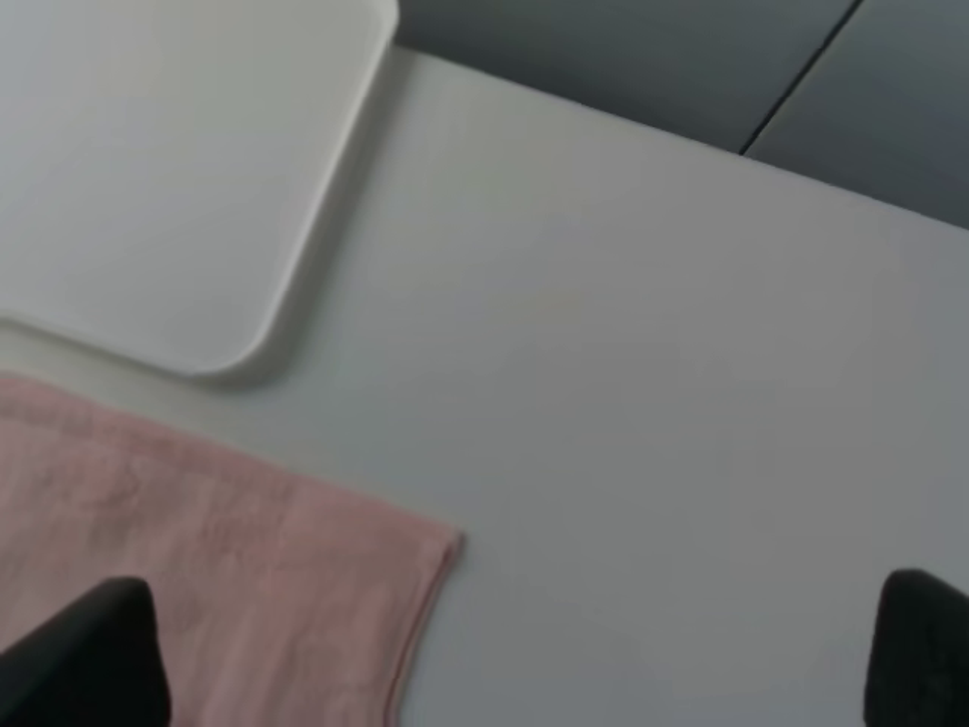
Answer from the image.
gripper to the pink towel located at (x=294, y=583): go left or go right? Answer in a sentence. From the hand's current position, the pink towel is to the left.
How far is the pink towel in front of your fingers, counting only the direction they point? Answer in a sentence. Ignoring sideways offset, the pink towel is ahead of the fingertips along the gripper's pointing direction by 261 millimetres.
